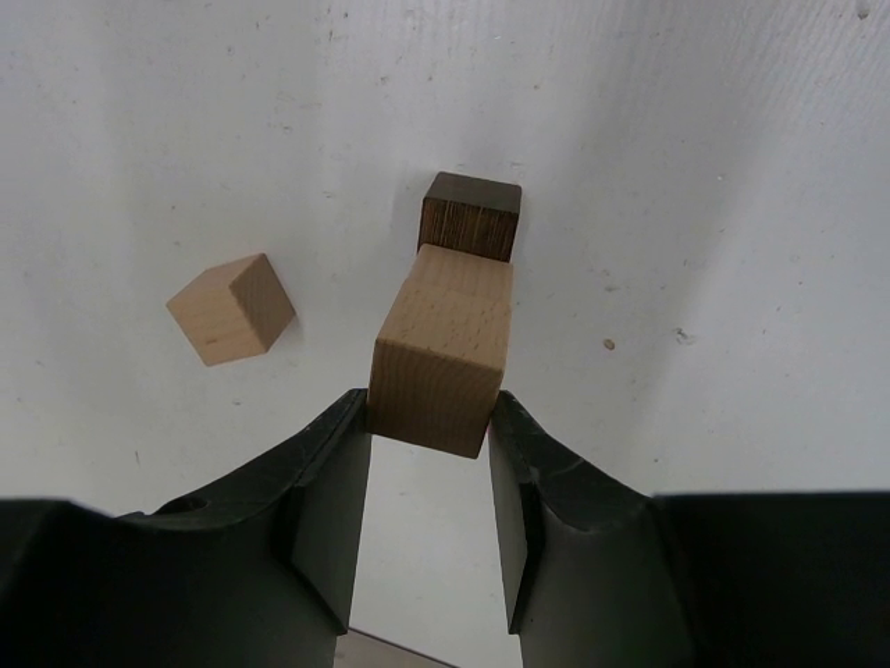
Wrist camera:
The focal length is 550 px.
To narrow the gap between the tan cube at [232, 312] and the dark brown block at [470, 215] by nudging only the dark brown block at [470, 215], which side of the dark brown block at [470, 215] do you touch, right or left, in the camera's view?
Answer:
right
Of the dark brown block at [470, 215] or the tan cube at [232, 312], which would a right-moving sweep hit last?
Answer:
the dark brown block
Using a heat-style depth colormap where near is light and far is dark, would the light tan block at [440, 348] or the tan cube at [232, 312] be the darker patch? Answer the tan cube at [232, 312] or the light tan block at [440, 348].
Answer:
the tan cube
